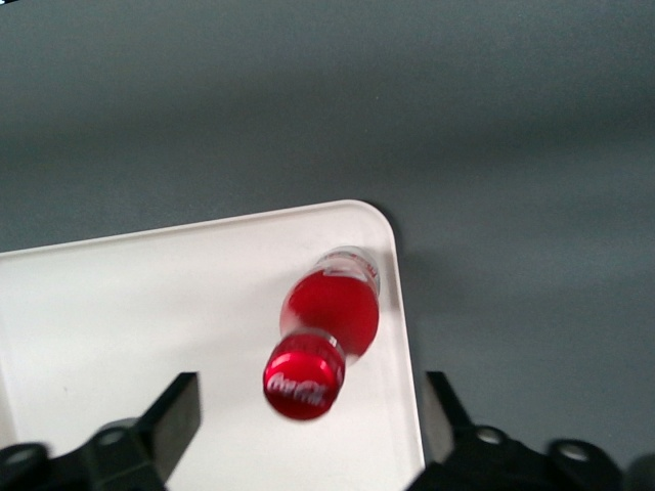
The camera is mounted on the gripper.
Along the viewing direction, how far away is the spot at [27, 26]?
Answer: ~310 millimeters
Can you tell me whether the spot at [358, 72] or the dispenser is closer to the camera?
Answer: I can't spot any dispenser.
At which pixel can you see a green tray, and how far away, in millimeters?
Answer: I can't tell, because I don't see any green tray.
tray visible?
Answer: yes
